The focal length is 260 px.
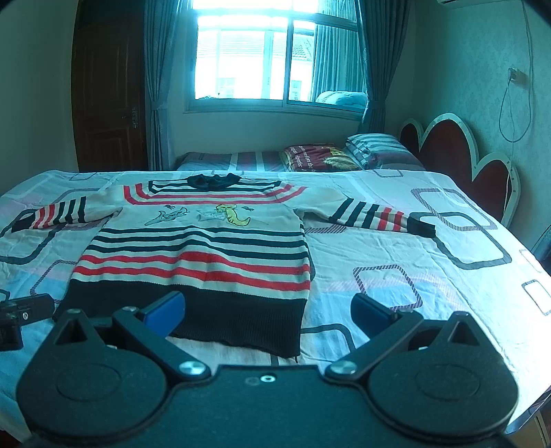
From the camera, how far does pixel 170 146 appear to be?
1.98m

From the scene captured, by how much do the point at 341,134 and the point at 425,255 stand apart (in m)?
2.01

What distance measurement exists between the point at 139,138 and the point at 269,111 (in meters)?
1.17

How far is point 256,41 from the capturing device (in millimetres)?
1800

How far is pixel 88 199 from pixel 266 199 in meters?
0.53

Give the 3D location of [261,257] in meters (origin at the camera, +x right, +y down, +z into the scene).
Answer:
(-0.022, 0.038, 0.450)

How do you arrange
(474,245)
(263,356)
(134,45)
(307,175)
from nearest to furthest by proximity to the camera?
1. (263,356)
2. (474,245)
3. (307,175)
4. (134,45)

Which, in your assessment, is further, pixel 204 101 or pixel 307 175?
pixel 204 101

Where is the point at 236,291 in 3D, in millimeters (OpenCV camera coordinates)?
(-55, 83, 373)

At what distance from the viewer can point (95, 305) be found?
1.014 feet

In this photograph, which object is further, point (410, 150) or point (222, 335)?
point (410, 150)

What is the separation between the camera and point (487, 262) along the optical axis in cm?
44.8

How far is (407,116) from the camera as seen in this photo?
2.04 m

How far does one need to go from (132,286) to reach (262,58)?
2.26 m

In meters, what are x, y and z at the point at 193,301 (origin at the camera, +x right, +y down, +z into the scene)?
(-0.116, 0.095, 0.352)

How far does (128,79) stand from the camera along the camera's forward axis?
1645 millimetres

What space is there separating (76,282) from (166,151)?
6.104ft

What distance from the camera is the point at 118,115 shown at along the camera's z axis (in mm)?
1780

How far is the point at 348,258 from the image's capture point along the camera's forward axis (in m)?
0.46

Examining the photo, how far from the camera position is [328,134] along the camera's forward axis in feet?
7.21

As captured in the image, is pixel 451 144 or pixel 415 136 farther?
pixel 415 136

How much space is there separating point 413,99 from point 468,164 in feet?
3.20

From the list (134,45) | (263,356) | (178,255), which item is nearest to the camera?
(263,356)
